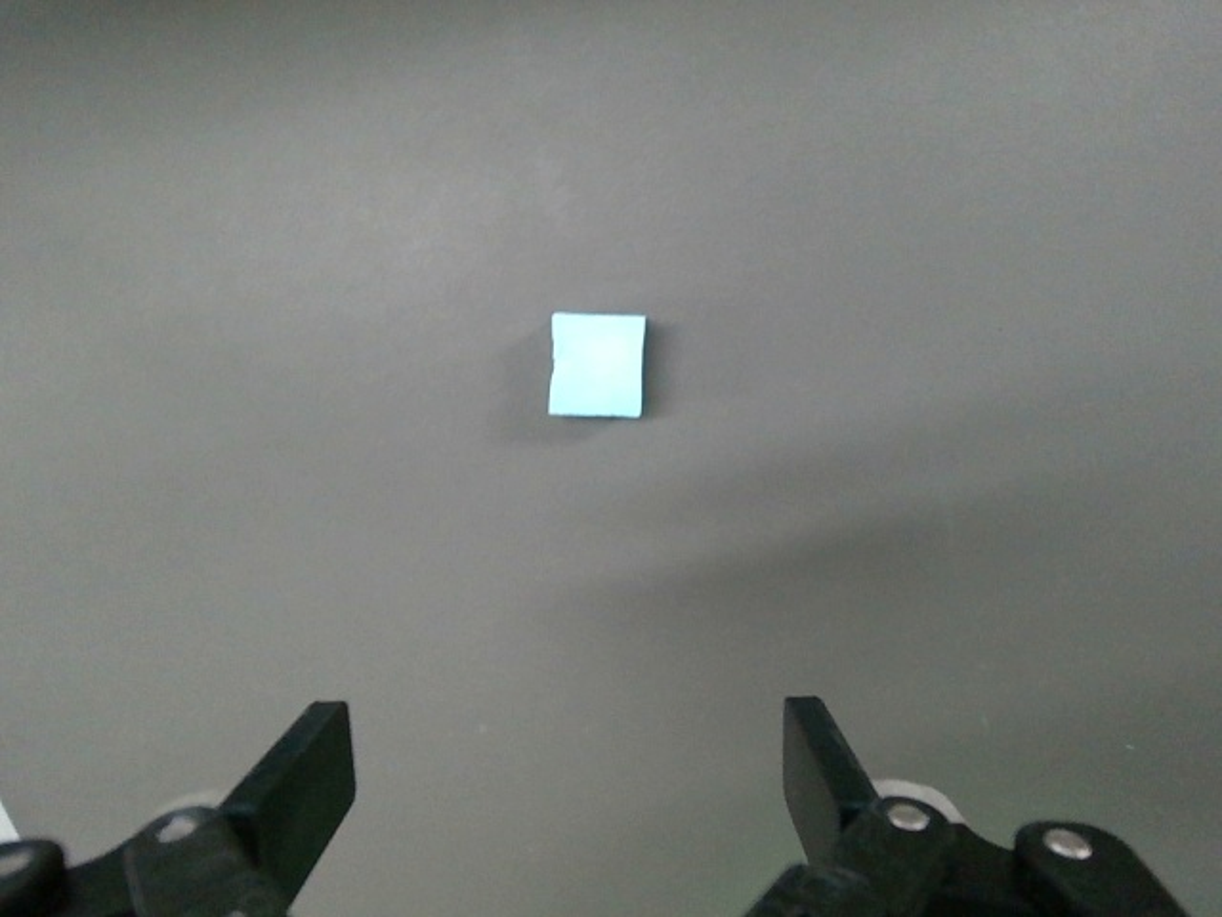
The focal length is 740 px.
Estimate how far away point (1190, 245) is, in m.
0.497
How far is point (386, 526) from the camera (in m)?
0.535
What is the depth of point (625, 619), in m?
0.549
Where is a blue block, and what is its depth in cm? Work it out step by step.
Position in the image: (596, 348)
Edge pixels: (594, 415), (599, 315)
Span in the image = sqrt((599 - 594)^2 + (415 - 315)^2) = 100 px
Real span ≈ 6.1 cm
Depth = focal length * real span / span in the image = 740 * 6.1 / 100 = 45.1 cm
